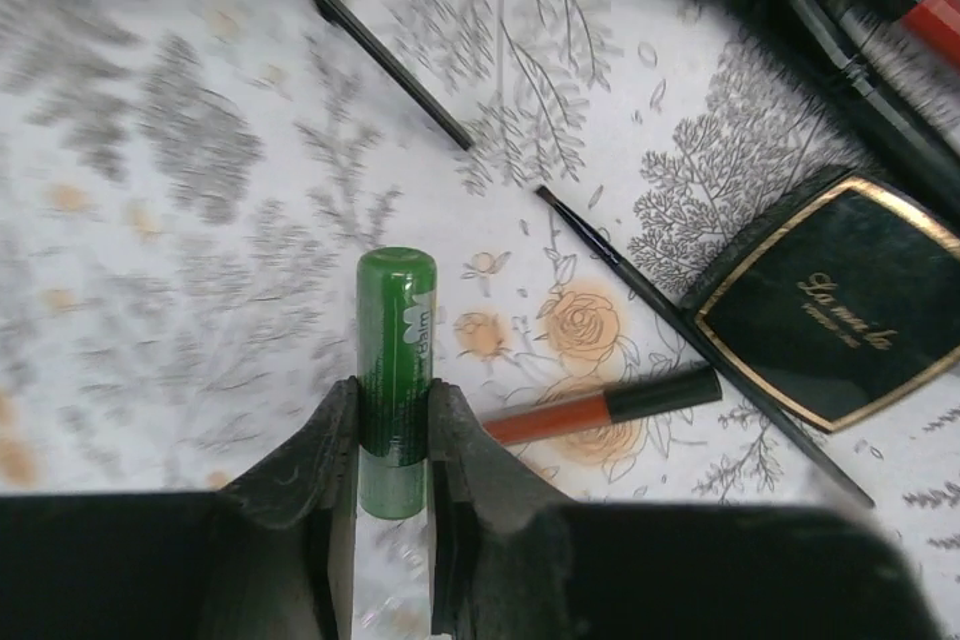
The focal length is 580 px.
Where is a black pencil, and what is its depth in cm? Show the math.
Pixel: (598, 245)
Opposite edges: (539, 188), (871, 506)
Apparent size = sqrt((871 - 539)^2 + (506 - 188)^2) = 460 px
Physical size ≈ 16.6 cm
Distance from the camera = focal length * physical size / apparent size = 580 * 16.6 / 460 = 20.9 cm
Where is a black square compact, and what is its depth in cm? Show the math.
Pixel: (830, 299)
Opposite edges: (750, 224), (934, 375)
Apparent size = sqrt((934 - 750)^2 + (375 - 224)^2) = 238 px
Physical size ≈ 6.8 cm
Distance from the camera = focal length * physical size / apparent size = 580 * 6.8 / 238 = 16.6 cm
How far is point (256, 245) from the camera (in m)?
0.249
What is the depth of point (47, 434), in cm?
34.3
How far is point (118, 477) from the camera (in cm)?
33.5
